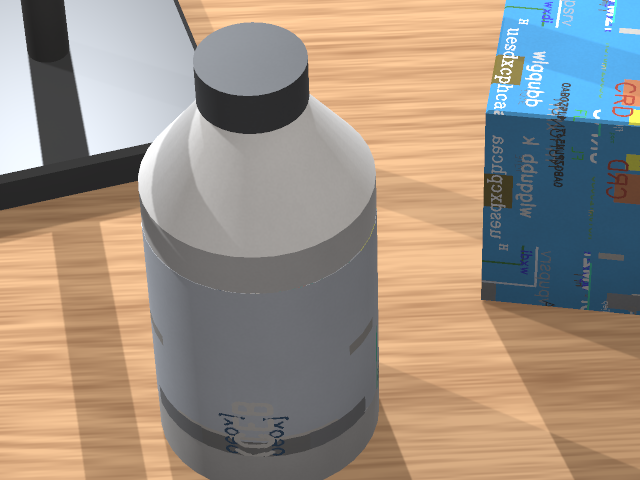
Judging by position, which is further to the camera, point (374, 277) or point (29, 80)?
point (29, 80)

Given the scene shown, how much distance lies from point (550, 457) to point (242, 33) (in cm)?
16.1

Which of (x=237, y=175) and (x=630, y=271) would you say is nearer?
(x=237, y=175)

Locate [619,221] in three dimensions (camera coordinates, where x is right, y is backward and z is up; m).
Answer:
(0.088, -0.777, 0.005)

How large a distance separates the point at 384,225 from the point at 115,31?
0.398ft

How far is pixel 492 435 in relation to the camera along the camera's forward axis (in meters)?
0.769

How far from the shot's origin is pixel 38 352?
79.8 centimetres

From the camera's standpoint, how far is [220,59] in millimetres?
687

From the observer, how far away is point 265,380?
2.375 feet

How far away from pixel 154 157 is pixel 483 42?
0.218 m

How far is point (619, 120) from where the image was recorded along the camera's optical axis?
752 millimetres

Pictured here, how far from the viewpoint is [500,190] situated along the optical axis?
776mm

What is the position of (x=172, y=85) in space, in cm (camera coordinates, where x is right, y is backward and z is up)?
(-4.8, -86.4, 5.1)

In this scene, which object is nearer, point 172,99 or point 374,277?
point 374,277

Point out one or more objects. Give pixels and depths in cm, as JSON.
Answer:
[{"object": "bottle", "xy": [262, 268], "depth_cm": 69.5}]

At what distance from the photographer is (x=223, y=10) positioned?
3.005 ft

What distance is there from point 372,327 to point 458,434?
0.050m

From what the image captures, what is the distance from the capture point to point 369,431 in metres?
0.766
